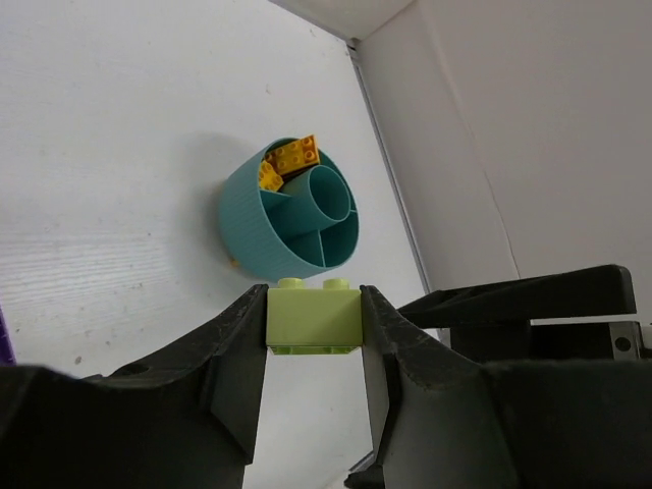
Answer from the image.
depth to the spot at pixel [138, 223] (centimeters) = 37.5
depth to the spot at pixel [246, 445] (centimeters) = 10.3
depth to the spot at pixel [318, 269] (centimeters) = 39.4
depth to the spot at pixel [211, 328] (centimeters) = 10.0
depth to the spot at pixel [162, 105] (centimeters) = 43.3
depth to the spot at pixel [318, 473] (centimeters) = 44.2
